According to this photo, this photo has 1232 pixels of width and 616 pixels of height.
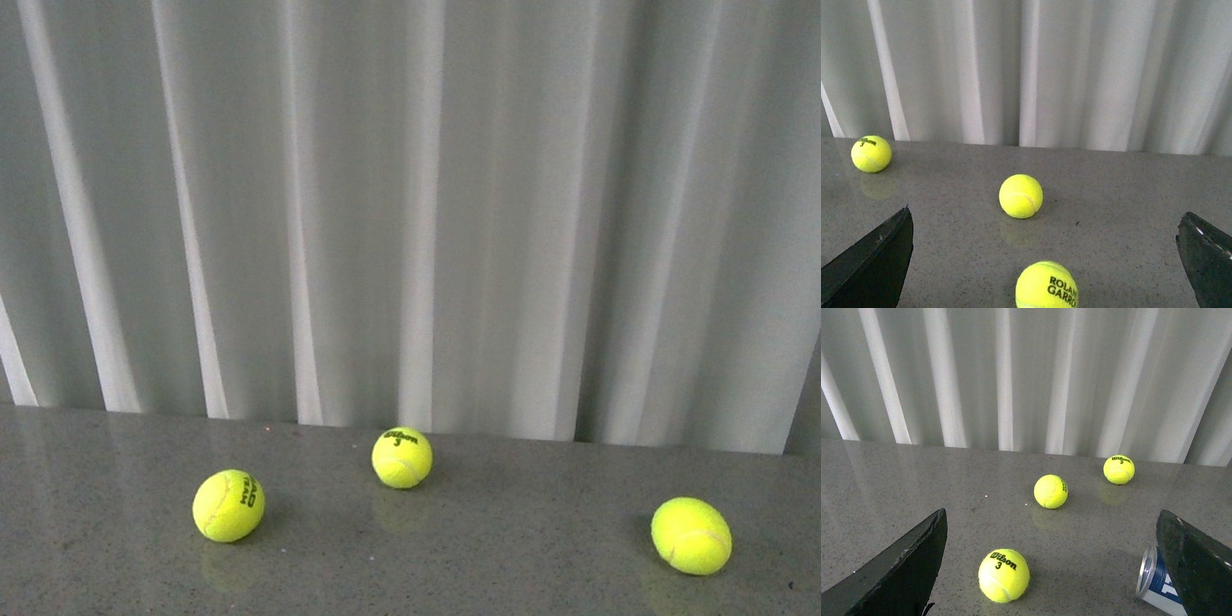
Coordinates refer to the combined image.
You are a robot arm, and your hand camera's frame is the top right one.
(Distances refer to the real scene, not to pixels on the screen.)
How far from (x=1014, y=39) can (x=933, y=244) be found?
39.3 cm

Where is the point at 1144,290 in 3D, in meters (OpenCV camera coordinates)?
(0.146, 0.169, 0.399)

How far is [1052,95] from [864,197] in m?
0.39

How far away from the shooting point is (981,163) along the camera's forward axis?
63.1 cm

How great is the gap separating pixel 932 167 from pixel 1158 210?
1.365 feet

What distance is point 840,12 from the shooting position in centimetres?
57.5

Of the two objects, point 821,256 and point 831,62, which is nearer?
point 821,256

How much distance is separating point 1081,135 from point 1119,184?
0.532 feet

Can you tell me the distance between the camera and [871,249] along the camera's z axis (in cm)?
7.6

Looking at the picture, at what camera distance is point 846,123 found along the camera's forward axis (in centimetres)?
68.8

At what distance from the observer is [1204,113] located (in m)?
0.63

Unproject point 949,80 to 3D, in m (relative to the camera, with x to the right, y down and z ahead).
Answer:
(-0.160, -0.153, 0.653)

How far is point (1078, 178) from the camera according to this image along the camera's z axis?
1.959 ft

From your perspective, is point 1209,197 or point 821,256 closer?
point 821,256

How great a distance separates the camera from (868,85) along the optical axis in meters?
0.67

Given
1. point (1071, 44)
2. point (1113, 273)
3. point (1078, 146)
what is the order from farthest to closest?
point (1078, 146), point (1071, 44), point (1113, 273)

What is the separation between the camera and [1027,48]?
1.903ft
